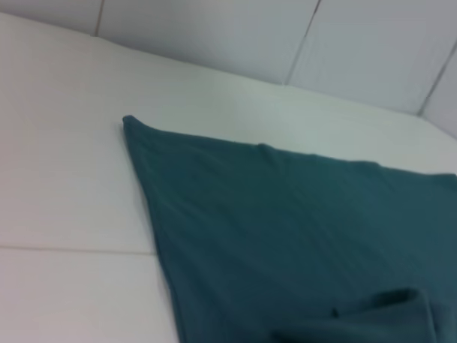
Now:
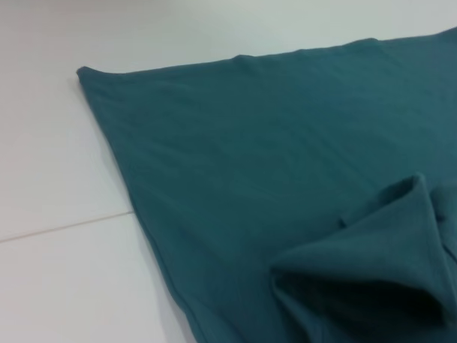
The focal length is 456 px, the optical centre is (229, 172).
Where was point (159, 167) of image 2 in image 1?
[183, 222]
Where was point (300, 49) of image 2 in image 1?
[314, 154]
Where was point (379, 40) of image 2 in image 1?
[380, 165]
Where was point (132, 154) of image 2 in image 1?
[161, 204]
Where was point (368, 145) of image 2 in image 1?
[361, 253]
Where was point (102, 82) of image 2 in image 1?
[143, 134]
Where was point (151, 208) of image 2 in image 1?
[173, 256]
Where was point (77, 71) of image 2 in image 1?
[123, 118]
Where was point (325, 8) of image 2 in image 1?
[338, 124]
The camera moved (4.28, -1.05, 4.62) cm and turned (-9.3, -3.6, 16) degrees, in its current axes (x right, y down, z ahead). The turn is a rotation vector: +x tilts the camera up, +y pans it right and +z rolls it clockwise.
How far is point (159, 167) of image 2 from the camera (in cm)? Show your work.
In image 1: (183, 222)
Lens distortion: small
With the camera's turn undone = (183, 222) rotated by (9.3, 3.6, -16) degrees = (217, 155)
Parallax in x = 217 − 159 = 58 px
Pixels from centre = 217 − 229 = -12 px
Depth = (focal length × move right − pixels from centre × move ahead) ÷ parallax = (456 × 4.28 − (-12) × 4.62) ÷ 58 = (1951.68 − (-55.44)) ÷ 58 = 2007.12 ÷ 58 = 34.6 cm
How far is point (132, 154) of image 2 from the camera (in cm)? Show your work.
In image 1: (161, 204)
Lens distortion: small
With the camera's turn undone = (161, 204) rotated by (9.3, 3.6, -16) degrees = (191, 144)
Parallax in x = 191 − 132 = 59 px
Pixels from centre = 191 − 229 = -38 px
Depth = (focal length × move right − pixels from centre × move ahead) ÷ parallax = (456 × 4.28 − (-38) × 4.62) ÷ 59 = (1951.68 − (-175.56)) ÷ 59 = 2127.24 ÷ 59 = 36.1 cm
